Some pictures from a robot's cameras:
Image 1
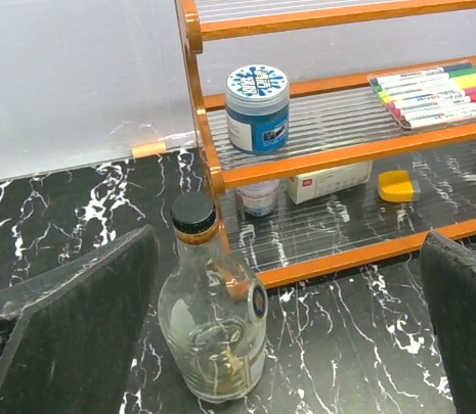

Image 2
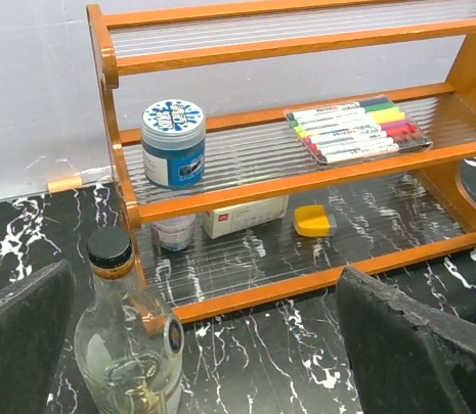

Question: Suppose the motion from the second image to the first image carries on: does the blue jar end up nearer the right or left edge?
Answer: right

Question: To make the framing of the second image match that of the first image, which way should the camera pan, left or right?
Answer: left

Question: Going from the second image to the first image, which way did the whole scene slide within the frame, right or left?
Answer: right

